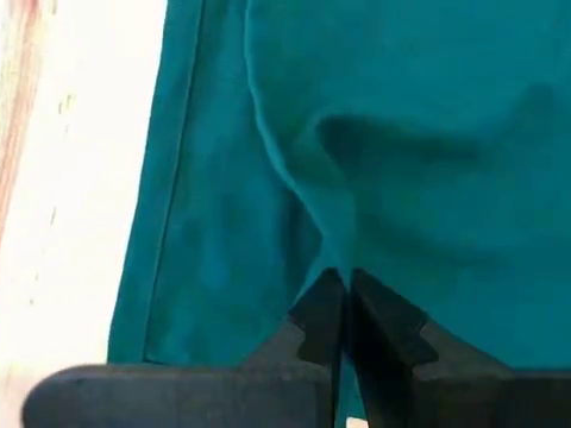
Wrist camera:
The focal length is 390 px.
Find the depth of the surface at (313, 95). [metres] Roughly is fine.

0.14 m

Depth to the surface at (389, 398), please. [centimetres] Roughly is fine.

7 cm

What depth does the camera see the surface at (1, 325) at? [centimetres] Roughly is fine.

16 cm

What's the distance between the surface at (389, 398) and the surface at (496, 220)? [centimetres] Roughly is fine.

10 cm

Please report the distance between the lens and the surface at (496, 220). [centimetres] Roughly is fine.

14 cm

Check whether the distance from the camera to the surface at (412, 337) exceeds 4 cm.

yep

